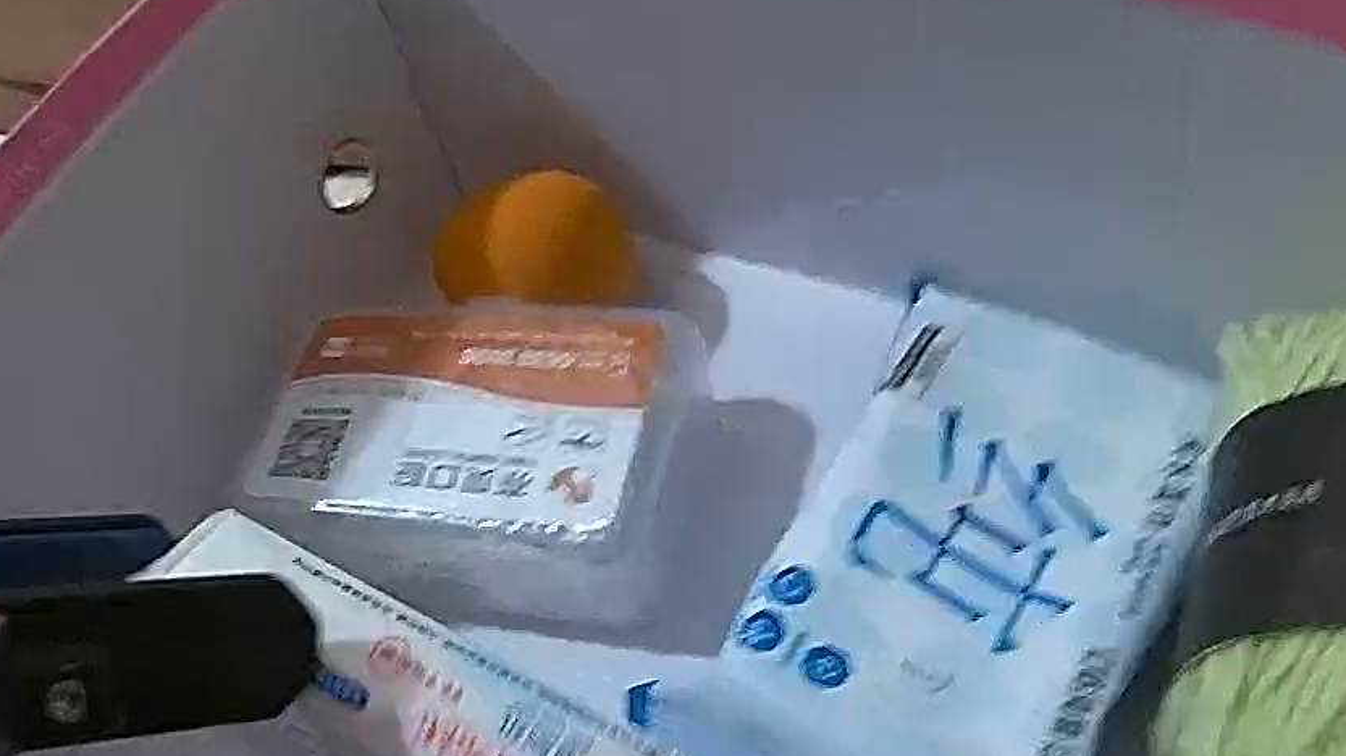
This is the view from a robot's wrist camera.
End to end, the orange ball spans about four centimetres.
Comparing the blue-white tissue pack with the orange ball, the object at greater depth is the orange ball.
